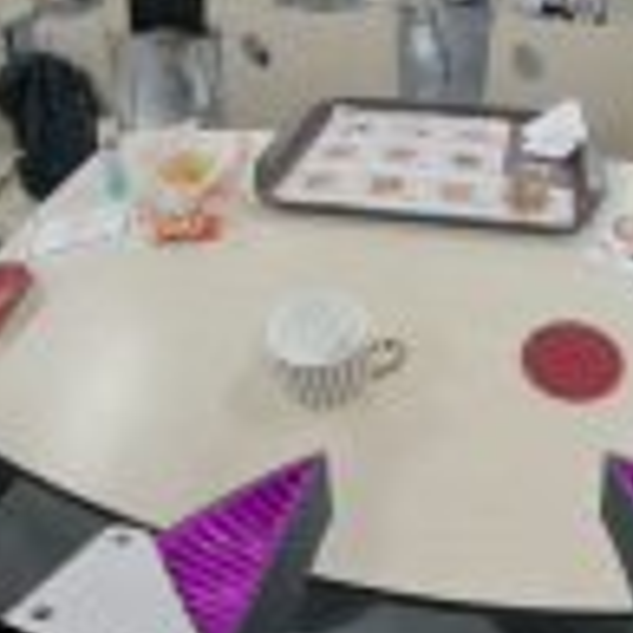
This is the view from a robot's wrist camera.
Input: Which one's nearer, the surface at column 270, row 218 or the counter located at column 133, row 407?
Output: The counter located at column 133, row 407
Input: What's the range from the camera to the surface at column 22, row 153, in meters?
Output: About 1.368 m
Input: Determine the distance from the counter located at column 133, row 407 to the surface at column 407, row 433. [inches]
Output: About 9.5 in
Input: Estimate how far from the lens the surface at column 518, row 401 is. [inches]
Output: About 17.2 in
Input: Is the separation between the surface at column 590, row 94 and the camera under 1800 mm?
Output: Yes
